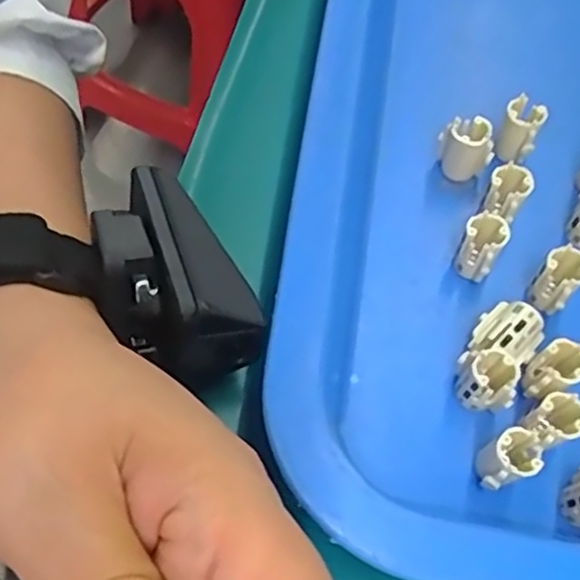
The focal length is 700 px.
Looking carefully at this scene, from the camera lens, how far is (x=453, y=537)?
17.3 cm

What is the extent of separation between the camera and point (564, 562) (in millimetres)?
173

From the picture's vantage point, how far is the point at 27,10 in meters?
0.27

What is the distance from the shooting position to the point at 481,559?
171 mm

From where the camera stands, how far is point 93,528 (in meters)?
0.13

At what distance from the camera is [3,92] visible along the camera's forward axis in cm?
27.1

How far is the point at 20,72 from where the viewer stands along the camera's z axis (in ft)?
0.90

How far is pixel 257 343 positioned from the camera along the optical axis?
19.9 cm

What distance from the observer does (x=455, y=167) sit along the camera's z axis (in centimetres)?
26.9
